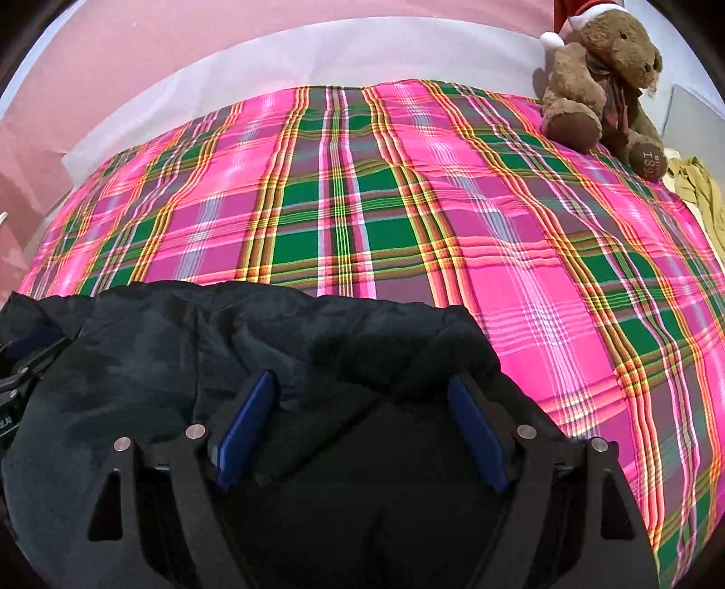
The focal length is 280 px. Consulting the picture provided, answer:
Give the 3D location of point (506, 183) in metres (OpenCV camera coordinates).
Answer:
(0.159, -0.131, 0.253)

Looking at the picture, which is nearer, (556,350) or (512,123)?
(556,350)

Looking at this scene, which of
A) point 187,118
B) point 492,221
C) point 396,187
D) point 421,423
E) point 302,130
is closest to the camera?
point 421,423

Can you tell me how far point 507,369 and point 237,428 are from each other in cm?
14.0

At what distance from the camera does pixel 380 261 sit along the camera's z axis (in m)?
0.196

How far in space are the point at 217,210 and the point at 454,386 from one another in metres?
0.277

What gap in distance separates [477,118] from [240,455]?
0.508 meters

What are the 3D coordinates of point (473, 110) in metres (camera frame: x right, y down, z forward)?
(0.198, -0.338, 0.372)

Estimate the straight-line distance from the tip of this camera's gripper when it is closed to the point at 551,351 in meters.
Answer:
0.121

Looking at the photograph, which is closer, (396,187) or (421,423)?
(421,423)

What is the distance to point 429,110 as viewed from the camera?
371mm

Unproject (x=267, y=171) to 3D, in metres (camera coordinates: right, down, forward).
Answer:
(-0.109, -0.154, 0.288)

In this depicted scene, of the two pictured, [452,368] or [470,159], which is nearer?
[452,368]

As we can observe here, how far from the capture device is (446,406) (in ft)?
0.383

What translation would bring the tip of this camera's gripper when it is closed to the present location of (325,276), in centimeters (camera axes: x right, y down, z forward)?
(-2.5, -5.6, 6.4)

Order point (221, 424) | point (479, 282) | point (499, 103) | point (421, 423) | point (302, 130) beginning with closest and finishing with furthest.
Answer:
point (221, 424) → point (421, 423) → point (479, 282) → point (302, 130) → point (499, 103)

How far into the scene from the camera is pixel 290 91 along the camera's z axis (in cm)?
45.1

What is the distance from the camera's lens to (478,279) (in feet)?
0.585

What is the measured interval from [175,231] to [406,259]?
0.242 m

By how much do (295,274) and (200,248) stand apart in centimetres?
11.0

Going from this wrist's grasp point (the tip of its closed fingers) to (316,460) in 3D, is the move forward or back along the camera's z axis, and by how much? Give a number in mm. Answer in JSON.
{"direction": "back", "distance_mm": 31}

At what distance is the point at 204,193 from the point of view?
279 mm

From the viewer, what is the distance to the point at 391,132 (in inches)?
12.78

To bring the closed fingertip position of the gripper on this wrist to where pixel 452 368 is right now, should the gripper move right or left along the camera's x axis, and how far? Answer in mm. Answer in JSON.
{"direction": "right", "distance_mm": 40}

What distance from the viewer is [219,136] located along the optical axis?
1.219 ft

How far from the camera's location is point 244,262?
0.210 m

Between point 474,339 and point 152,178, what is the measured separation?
0.504 metres
